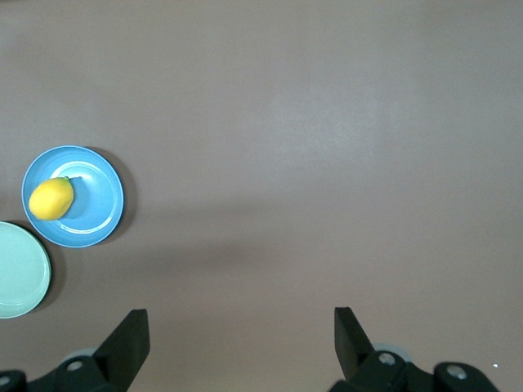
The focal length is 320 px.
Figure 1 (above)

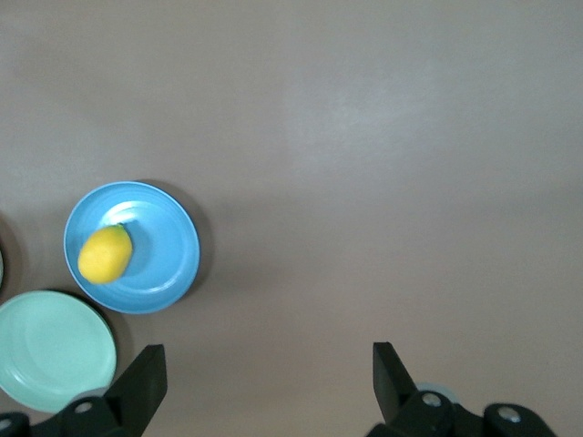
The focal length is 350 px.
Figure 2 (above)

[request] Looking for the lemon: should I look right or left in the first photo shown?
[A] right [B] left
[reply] [B]
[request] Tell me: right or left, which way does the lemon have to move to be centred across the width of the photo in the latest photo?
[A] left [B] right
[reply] [B]
